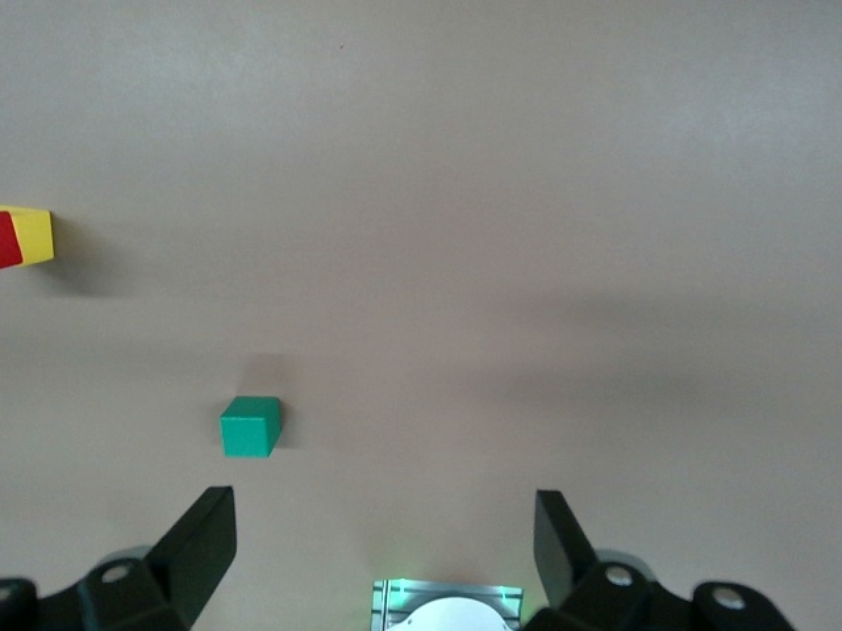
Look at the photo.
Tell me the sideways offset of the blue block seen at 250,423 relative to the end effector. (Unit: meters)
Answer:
left by 0.168 m
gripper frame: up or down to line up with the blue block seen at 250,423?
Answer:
down
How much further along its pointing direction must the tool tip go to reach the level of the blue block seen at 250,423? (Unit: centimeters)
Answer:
36.1 cm
